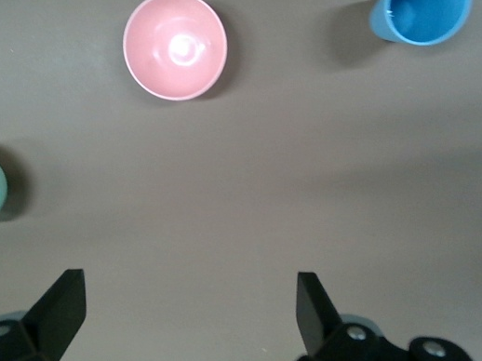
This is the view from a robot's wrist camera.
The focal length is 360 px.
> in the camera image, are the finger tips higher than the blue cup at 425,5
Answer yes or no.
No
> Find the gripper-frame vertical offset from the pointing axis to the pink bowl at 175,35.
Up 176 millimeters
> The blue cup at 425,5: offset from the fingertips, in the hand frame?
Right 267 millimeters; up 202 millimeters; forward 294 millimeters
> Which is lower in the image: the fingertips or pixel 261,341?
Pixel 261,341
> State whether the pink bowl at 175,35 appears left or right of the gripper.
Left
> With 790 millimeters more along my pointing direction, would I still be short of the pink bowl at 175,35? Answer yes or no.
No
